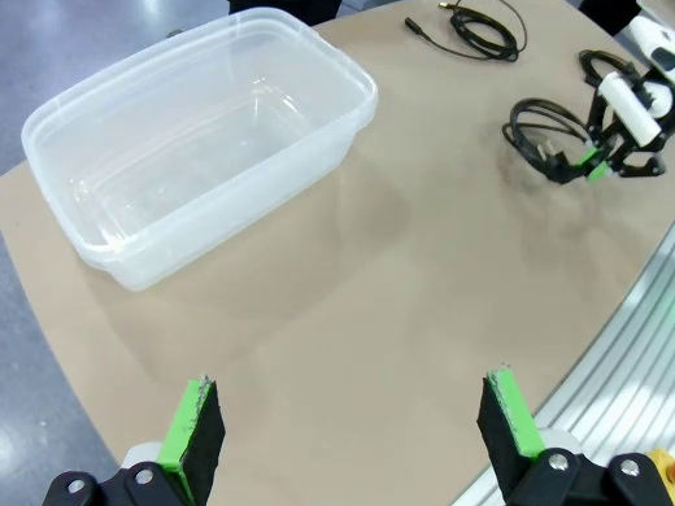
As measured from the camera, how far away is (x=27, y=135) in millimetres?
372

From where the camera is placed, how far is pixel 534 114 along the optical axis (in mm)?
671

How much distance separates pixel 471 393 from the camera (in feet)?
1.46

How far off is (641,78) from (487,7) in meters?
0.52

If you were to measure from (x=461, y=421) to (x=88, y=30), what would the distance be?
239.3cm

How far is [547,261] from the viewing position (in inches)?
21.25

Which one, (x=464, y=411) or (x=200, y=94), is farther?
(x=200, y=94)

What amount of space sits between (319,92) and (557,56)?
0.54 meters

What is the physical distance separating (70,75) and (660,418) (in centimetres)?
234.5

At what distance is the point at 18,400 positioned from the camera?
114.4 cm

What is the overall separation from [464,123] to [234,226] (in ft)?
1.18

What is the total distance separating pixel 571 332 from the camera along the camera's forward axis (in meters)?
0.50

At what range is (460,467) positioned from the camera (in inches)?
16.05

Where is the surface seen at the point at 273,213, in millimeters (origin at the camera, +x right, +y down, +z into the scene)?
(-70, -43, 507)

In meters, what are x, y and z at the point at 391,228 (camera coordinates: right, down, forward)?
(0.060, -0.027, 0.523)

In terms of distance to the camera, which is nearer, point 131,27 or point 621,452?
point 621,452

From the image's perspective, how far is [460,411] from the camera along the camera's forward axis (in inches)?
17.14

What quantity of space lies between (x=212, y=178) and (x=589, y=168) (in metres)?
0.46

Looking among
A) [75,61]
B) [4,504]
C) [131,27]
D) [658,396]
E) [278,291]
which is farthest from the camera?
[131,27]

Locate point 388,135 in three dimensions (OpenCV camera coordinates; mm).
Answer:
(65, -151, 591)

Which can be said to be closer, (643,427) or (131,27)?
(643,427)

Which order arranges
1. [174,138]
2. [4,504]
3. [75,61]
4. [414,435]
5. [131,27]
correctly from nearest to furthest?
[414,435] → [174,138] → [4,504] → [75,61] → [131,27]

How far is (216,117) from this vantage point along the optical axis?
21.69 inches
